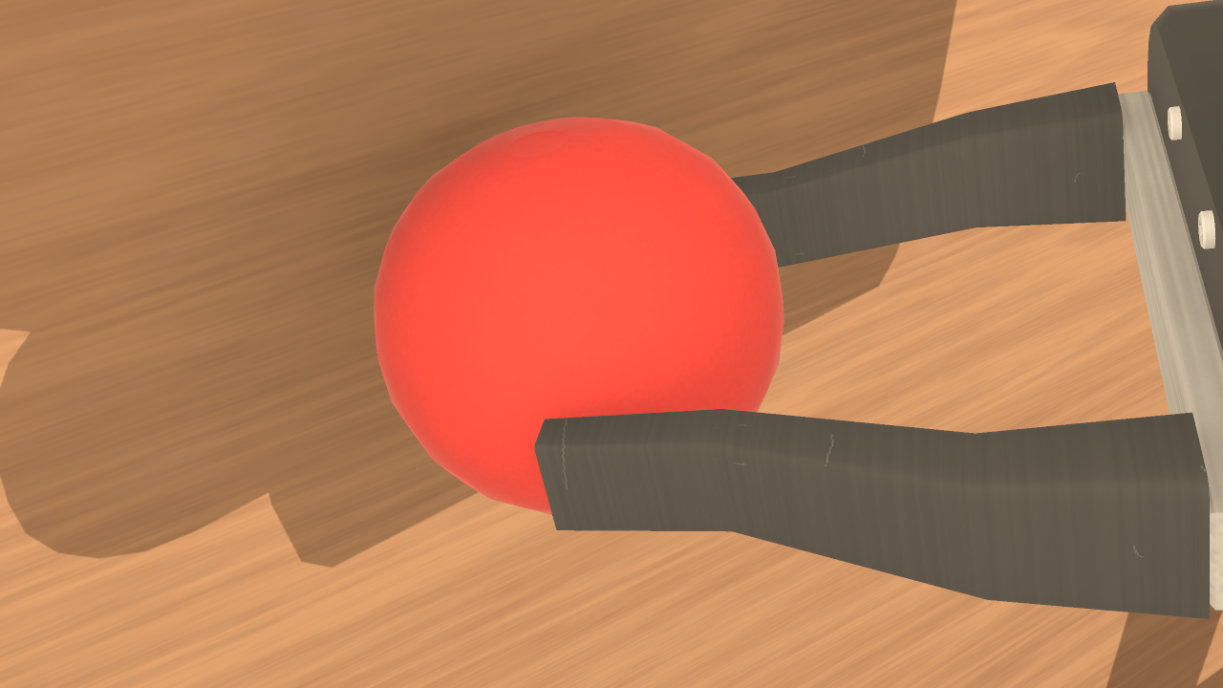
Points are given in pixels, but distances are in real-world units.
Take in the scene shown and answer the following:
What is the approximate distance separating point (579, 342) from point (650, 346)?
0.010 m

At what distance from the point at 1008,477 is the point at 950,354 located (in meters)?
0.217

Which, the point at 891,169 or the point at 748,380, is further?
the point at 891,169

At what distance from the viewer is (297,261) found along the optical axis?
25.3 cm

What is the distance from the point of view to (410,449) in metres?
0.290

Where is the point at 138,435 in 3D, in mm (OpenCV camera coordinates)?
(-78, 15, 250)

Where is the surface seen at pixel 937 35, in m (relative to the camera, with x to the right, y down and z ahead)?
(0.070, -0.066, 0.326)

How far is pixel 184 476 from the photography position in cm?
26.0

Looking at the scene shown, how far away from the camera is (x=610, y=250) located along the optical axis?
8.34 inches

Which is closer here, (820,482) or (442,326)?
(820,482)

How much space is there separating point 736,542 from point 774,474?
0.592ft

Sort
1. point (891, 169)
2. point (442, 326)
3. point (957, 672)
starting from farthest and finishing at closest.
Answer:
point (957, 672)
point (891, 169)
point (442, 326)

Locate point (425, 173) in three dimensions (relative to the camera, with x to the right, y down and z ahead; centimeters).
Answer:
(-3.2, -2.9, 26.0)

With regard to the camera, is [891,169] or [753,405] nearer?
[753,405]

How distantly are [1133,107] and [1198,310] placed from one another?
6.9 centimetres

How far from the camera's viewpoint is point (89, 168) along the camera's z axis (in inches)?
8.76

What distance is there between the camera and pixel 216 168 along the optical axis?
0.772 ft

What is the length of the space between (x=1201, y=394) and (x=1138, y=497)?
24 mm

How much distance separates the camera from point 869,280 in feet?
1.161

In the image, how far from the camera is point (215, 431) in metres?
0.260

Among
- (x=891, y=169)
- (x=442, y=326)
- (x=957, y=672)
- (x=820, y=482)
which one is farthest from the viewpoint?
(x=957, y=672)

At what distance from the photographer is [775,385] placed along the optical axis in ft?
1.152

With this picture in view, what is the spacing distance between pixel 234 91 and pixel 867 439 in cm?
11.0
